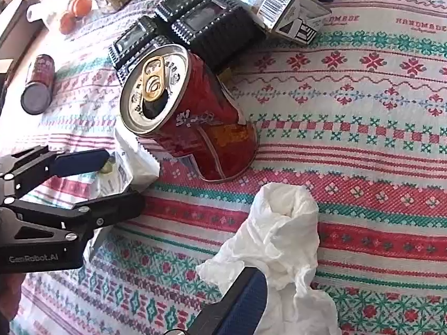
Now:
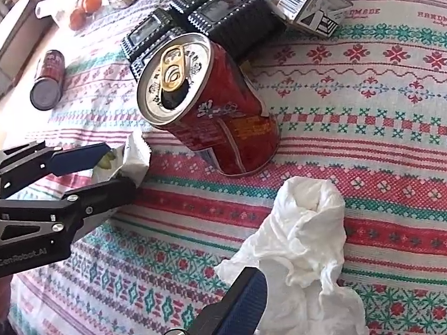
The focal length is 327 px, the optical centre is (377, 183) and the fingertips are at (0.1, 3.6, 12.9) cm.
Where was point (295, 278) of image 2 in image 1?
[271, 281]
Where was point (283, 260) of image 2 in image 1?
[259, 263]
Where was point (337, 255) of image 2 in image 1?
[311, 260]
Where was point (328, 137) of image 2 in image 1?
[304, 143]
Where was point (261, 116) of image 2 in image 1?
[238, 124]
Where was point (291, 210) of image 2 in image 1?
[266, 215]
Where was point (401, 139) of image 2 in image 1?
[375, 146]
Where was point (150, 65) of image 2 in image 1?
[133, 75]
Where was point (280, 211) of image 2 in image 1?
[256, 216]
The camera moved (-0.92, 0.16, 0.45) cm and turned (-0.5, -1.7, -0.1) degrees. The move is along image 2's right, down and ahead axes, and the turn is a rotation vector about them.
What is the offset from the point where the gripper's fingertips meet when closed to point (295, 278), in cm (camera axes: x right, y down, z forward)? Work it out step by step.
Match in image 1: (271, 281)
Lens distortion: too large to triangulate
Estimated depth ~ 14.1 cm
Right of the camera ~ -3.7 cm
Down from the camera ~ 4.3 cm
Offset = (right, down, depth) - fingertips = (-3.7, 4.3, 14.1) - (0.1, 3.6, 12.9) = (-3.8, 0.7, 1.2) cm
If I closed now, would that point be between the fingertips? maybe
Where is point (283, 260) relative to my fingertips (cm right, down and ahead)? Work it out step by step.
Match in image 1: (259, 263)
Lens distortion: too large to triangulate
Estimated depth ~ 14.3 cm
Right of the camera ~ -4.3 cm
Down from the camera ~ 3.5 cm
Offset = (right, down, depth) - fingertips = (-4.3, 3.5, 14.3) - (0.1, 3.6, 12.9) = (-4.4, -0.1, 1.4) cm
If I closed now, would that point be between the fingertips? maybe
